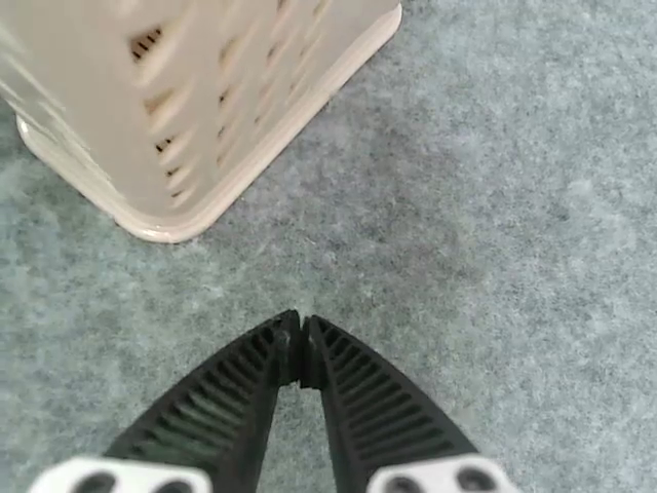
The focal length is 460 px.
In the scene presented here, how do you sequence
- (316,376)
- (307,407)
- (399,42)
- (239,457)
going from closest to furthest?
(239,457) → (316,376) → (307,407) → (399,42)

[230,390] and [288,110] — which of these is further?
[288,110]

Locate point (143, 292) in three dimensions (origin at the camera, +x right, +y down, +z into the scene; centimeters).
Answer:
(-5.6, 1.5, 14.5)

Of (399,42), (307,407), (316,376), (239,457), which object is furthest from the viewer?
(399,42)

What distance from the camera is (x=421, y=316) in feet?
0.536

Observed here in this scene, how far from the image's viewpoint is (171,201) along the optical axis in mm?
133

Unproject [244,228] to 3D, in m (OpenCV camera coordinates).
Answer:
(-0.027, -0.005, 0.157)

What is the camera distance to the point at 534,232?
183mm

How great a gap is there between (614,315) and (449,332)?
7.1 cm

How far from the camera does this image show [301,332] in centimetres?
13.0

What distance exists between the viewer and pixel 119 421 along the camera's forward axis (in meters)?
0.135

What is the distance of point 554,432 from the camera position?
16.4 centimetres

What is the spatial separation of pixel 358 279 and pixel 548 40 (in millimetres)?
144

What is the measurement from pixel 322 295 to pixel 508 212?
3.23 inches

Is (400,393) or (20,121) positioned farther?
(20,121)

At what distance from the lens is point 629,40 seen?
0.728ft

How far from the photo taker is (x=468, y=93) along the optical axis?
0.627 feet

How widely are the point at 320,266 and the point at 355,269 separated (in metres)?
0.012

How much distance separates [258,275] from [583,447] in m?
0.130

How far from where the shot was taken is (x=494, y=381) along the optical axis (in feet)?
0.537

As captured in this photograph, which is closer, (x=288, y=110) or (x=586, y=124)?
(x=288, y=110)

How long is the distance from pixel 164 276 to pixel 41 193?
4.5 cm

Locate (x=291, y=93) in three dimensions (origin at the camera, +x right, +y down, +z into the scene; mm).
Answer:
(-11, -49, 152)
